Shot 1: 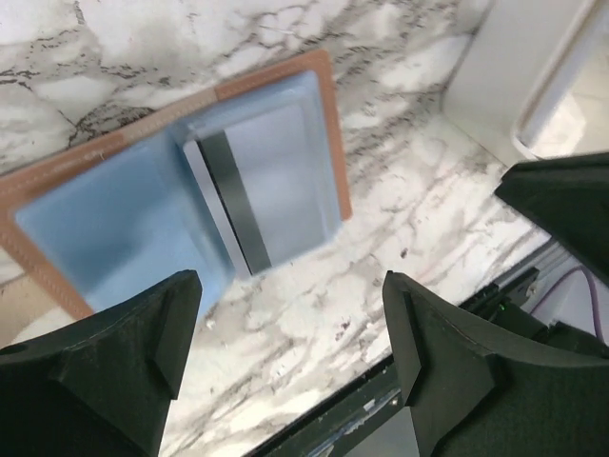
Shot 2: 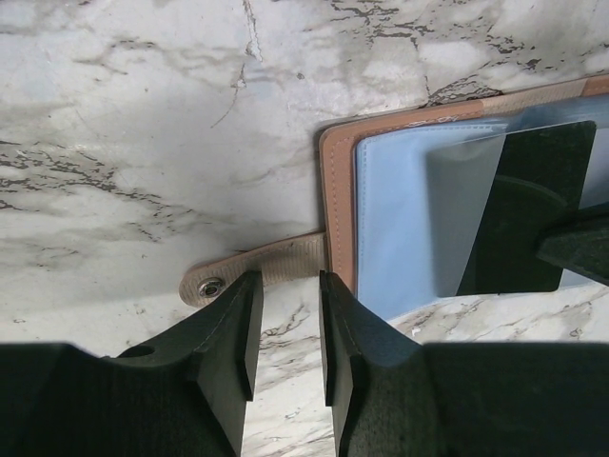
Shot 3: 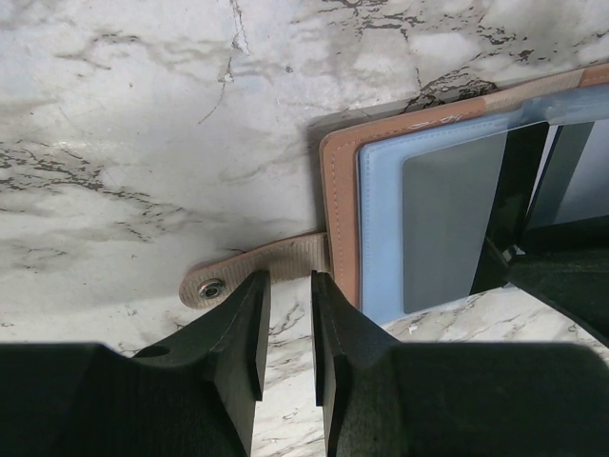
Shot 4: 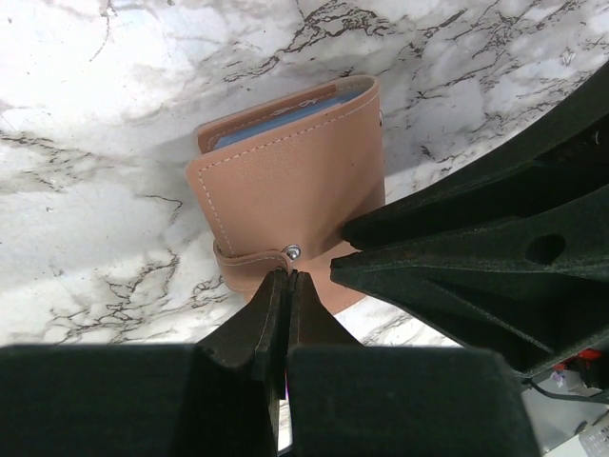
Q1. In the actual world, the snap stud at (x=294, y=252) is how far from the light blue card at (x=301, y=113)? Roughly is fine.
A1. Estimated: 55 mm.

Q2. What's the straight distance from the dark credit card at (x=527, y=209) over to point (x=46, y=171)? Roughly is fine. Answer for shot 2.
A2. 168 mm

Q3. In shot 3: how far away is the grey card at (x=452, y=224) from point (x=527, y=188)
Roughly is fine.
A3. About 31 mm.

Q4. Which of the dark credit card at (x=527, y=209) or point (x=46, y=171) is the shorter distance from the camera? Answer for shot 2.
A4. It's point (x=46, y=171).

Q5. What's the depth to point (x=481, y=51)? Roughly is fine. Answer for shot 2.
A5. Depth: 118 mm.

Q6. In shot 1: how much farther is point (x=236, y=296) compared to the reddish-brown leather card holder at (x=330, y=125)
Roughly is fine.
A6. It's 33 mm farther away.

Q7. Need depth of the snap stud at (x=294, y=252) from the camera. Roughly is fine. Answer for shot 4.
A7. Close to 153 mm.

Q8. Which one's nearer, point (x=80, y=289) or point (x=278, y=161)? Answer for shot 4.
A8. Point (x=278, y=161), by the look of it.

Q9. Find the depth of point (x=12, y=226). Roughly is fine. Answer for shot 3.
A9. Roughly 112 mm.

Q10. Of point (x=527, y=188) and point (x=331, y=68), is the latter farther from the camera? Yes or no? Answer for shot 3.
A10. no

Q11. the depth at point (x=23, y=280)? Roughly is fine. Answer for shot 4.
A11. The camera is 141 mm from point (x=23, y=280).

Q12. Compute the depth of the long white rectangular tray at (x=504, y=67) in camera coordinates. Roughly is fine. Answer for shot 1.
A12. About 211 mm from the camera.

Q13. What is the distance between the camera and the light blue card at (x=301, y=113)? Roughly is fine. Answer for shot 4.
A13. 139 mm.

